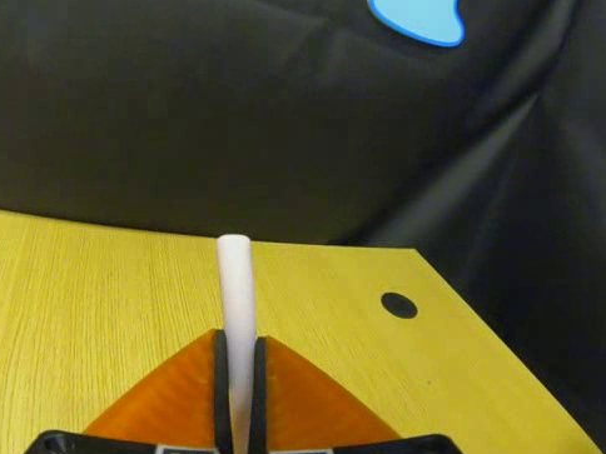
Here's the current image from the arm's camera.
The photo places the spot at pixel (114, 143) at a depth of 36cm.
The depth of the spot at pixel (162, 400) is 10cm.
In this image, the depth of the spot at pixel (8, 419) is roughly 19cm.
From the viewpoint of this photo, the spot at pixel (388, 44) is 41cm away.
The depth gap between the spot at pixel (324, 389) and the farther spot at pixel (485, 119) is 44cm.
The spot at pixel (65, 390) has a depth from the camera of 24cm.
